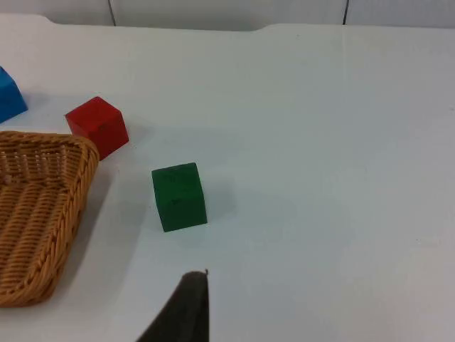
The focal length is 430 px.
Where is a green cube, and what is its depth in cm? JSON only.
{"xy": [179, 195], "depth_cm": 43.8}
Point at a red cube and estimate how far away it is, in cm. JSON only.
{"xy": [95, 120], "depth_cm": 51.3}
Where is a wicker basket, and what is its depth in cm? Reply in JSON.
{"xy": [46, 169], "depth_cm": 49.2}
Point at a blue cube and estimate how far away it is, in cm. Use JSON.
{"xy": [13, 105], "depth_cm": 58.8}
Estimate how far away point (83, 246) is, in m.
0.459
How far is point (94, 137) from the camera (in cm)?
51.3
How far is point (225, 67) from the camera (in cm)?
65.6
